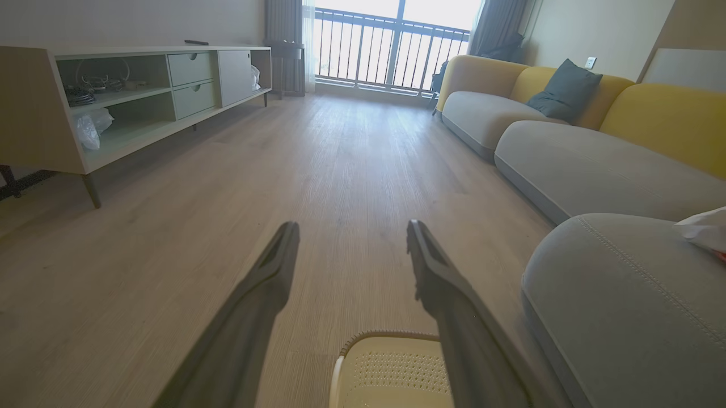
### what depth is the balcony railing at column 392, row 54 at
around 3308 millimeters

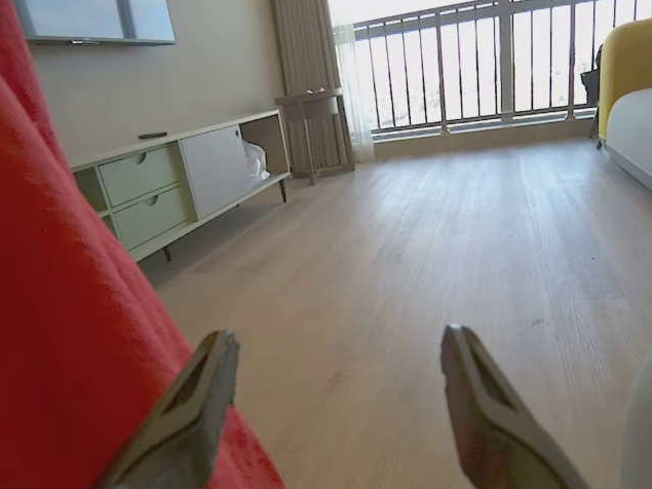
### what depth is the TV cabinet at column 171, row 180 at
around 1830 millimeters

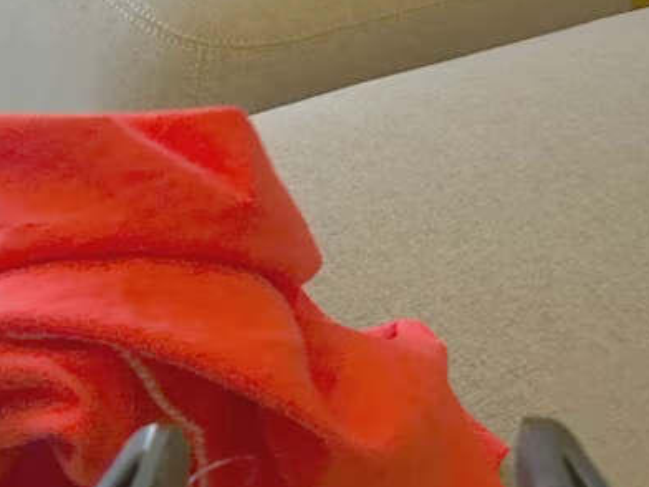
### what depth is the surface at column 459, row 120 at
around 474 millimeters

